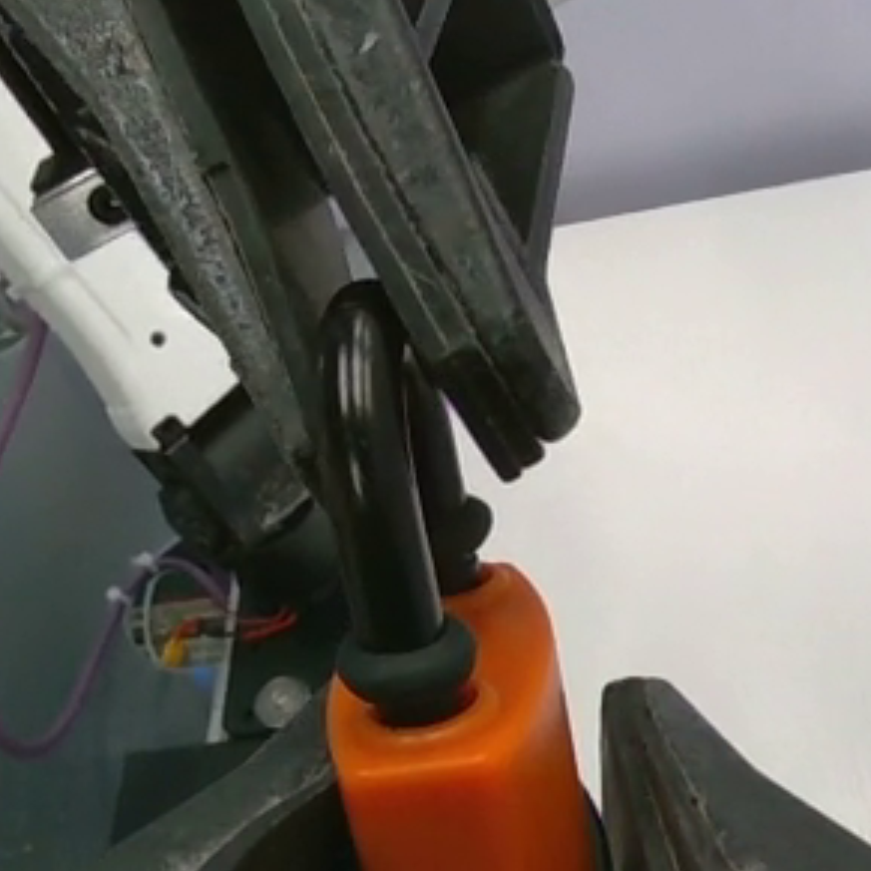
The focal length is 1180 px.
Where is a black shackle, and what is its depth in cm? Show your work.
Location: (405, 519)
Edge pixels: (388, 301), (425, 721)
Apparent size = sqrt((425 - 388)**2 + (721 - 301)**2) = 422 px
Actual size ~ 3.3 cm
Distance from the camera = focal length * actual size / apparent size = 1180 * 3.3 / 422 = 9.2 cm
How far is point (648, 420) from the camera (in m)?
0.663
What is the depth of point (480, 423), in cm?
9.1
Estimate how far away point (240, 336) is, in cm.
9.4
